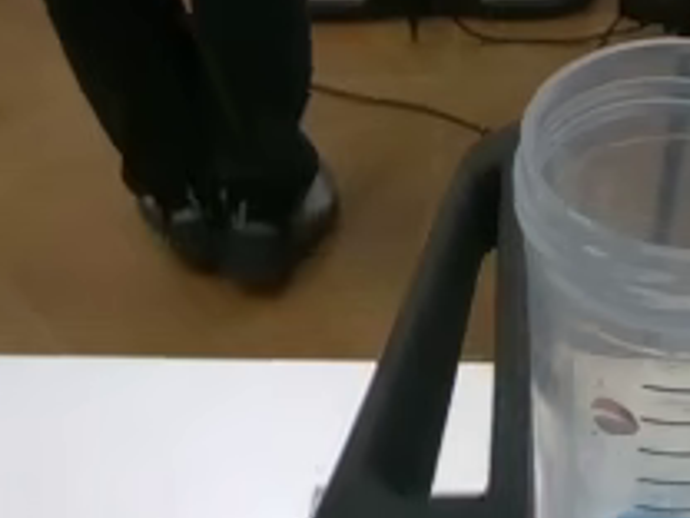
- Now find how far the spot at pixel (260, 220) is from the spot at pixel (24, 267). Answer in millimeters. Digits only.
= 351
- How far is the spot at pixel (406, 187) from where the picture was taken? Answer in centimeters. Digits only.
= 154.7
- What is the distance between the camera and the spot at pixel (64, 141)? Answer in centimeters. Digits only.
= 173.9
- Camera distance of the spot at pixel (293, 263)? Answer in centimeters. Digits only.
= 143.0
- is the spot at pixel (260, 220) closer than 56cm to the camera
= No
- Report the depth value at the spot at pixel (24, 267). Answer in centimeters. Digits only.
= 152.9
